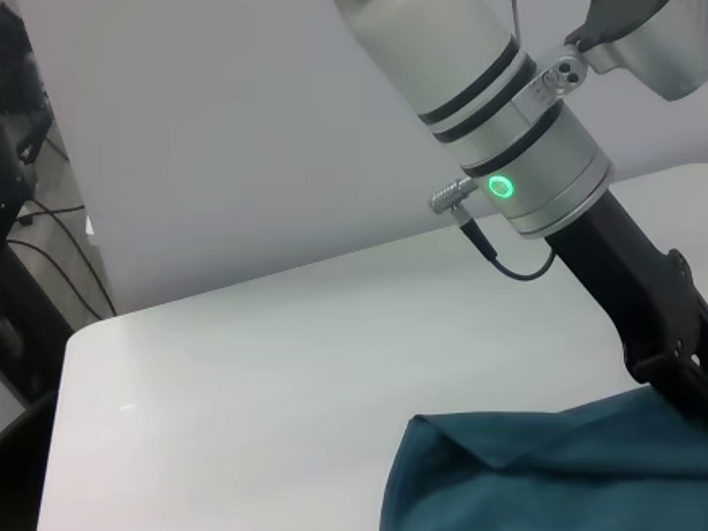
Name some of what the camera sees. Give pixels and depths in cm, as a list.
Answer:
- shirt (619, 526): 48.0 cm

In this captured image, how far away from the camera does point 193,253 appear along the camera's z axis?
0.878m

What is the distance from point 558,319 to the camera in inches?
26.91

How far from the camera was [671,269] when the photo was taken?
1.717 feet

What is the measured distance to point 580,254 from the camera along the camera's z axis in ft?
1.690

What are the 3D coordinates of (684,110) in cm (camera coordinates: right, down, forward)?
(30.1, -14.1, 89.2)

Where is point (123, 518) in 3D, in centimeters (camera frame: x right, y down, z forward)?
(-13.3, 14.7, 57.6)

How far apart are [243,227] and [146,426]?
0.253 m

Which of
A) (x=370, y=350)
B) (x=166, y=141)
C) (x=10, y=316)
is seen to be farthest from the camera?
(x=10, y=316)

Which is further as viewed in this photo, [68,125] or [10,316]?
[10,316]

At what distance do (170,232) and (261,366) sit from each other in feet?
0.679

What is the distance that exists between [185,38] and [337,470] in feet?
1.301

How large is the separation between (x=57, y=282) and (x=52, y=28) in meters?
1.268

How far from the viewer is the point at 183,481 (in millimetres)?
597

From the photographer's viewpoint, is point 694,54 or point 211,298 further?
point 211,298

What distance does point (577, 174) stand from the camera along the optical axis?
0.498m

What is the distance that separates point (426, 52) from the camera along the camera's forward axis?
0.471 metres

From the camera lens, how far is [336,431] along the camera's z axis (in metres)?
0.613
